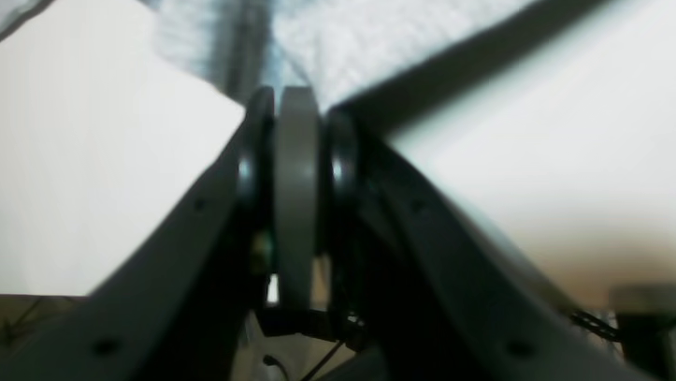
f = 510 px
(1) Compare the spot at (194, 29) with the spot at (663, 18): which one is closer to the camera?
A: the spot at (194, 29)
B: the spot at (663, 18)
Solution: B: the spot at (663, 18)
(2) Note to self: check how much farther the spot at (441, 64) is from the camera than the spot at (191, 227).
A: 4.2 cm
B: 2.2 cm
Solution: B: 2.2 cm
(3) So how far away from us is the spot at (380, 26) in this picture?
A: 10.3 cm
B: 16.3 cm
C: 6.5 cm
D: 4.1 cm
Solution: A: 10.3 cm
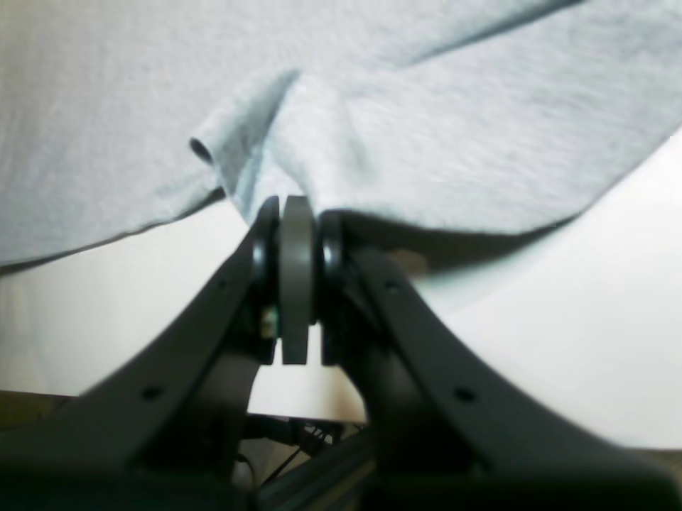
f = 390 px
(4) Compare the spot at (47, 378) with the spot at (268, 63): which one is closer to the camera?
A: the spot at (268, 63)
B: the spot at (47, 378)
Solution: A: the spot at (268, 63)
(5) Note to self: check how much farther the spot at (90, 121) is from the camera than the spot at (455, 228).
A: 3.7 cm
B: 17.5 cm
C: 8.1 cm
Solution: B: 17.5 cm
(6) So how far away from us is the spot at (473, 49) in this picture?
A: 15.4 cm
B: 31.6 cm
C: 3.7 cm
D: 7.5 cm
Solution: A: 15.4 cm
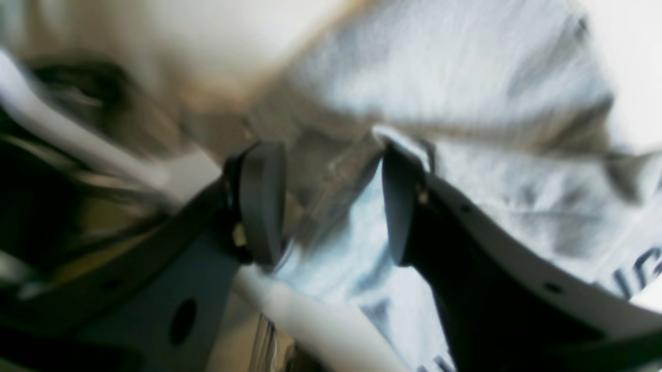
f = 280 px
(7) So how far away from us is the spot at (259, 55) in this picture?
A: 88.7 cm
B: 40.8 cm
C: 18.8 cm
D: 192.7 cm
Solution: C: 18.8 cm
